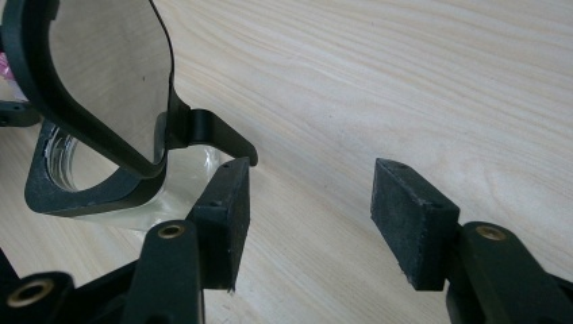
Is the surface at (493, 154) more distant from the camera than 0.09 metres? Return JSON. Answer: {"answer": true}
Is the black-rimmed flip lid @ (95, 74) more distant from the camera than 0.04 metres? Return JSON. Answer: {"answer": true}
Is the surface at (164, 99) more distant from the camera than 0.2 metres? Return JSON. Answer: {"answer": false}
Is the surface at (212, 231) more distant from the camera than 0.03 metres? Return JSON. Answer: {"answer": true}
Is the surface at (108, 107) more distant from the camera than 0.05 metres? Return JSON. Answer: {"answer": true}
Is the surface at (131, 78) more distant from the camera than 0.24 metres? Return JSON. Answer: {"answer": false}
